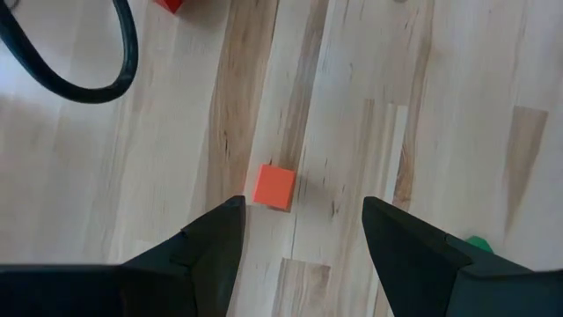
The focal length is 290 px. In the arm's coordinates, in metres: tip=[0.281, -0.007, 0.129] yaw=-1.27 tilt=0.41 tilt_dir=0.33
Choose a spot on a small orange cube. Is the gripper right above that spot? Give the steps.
Small orange cube: pixel (274, 187)
Where the gripper would land: (297, 193)
Error right in the picture ≈ -0.019 m
Error up in the picture ≈ 0.006 m
Picture right, in the arm's axes = (cos(yaw), sin(yaw)) = (cos(-1.27), sin(-1.27)) = (0.296, -0.955)
Picture up, in the arm's axes = (-sin(yaw), cos(yaw)) = (0.955, 0.296)
Move = error right × picture right + error up × picture up = -0.019 × (0.296, -0.955) + 0.006 × (0.955, 0.296) = (0.000, 0.020) m
Goal = tip + move = (0.281, -0.007) + (0.000, 0.020) = (0.281, 0.013) m
Length of the move = √(0.000² + 0.020²) = 0.02000 m
Lined up (within 0.02 m)? 0.02000 ≥ 0.02, so no
